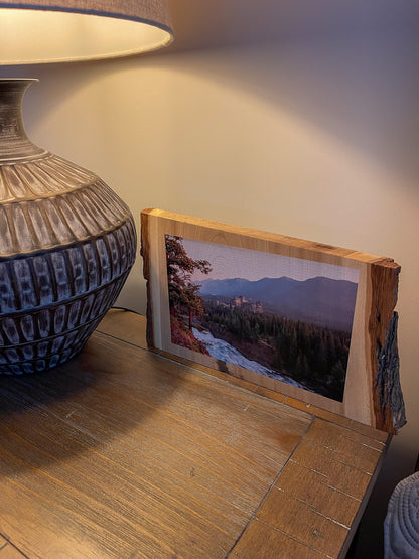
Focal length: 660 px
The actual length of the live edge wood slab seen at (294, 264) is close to 34.0 centimeters.
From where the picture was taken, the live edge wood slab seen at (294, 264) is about 78.7 centimeters away.
